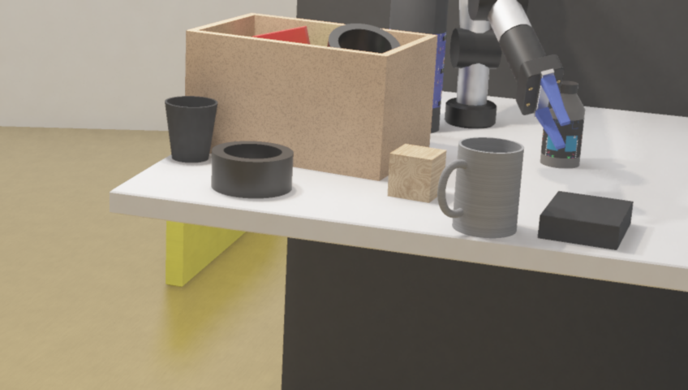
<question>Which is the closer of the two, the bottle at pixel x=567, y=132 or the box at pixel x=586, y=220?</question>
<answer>the box</answer>
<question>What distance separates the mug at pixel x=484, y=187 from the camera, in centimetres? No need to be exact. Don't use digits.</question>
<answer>one hundred fifty-six centimetres</answer>
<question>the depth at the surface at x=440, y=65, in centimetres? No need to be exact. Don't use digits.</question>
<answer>two hundred four centimetres</answer>
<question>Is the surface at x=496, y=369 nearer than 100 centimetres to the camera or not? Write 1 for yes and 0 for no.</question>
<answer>0</answer>
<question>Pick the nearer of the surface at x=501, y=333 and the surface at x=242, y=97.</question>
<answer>the surface at x=242, y=97</answer>
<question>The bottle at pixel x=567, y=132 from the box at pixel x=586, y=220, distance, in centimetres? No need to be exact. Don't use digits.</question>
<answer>thirty-five centimetres</answer>
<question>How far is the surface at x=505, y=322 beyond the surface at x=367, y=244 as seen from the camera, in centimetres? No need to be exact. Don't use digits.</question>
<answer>eighty-five centimetres</answer>
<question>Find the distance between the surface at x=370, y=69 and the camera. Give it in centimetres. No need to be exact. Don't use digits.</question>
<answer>one hundred seventy-five centimetres</answer>
